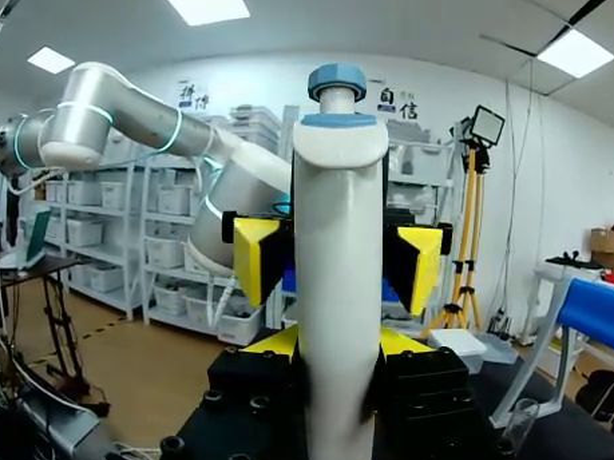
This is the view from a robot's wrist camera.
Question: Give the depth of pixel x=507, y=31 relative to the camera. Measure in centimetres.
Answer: That's 135.1 centimetres.

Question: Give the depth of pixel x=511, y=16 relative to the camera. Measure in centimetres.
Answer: That's 116.9 centimetres.

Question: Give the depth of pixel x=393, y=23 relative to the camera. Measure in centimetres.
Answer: That's 171.8 centimetres.

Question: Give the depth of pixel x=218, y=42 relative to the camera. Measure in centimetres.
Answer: That's 220.7 centimetres.

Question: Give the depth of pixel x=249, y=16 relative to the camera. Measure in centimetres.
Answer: That's 179.9 centimetres.

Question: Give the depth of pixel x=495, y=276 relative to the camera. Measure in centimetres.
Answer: That's 217.2 centimetres.

